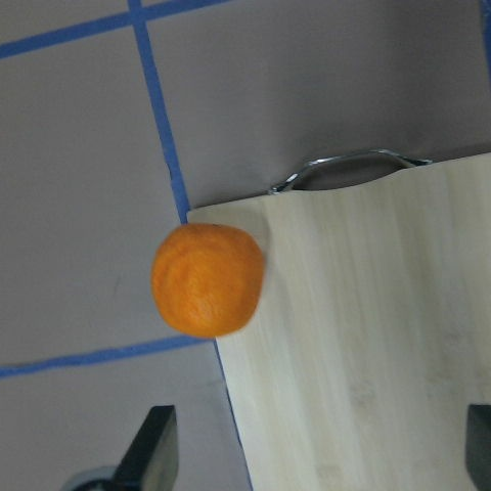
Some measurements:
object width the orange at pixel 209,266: 6.9 centimeters
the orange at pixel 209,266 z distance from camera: 28.2 centimeters
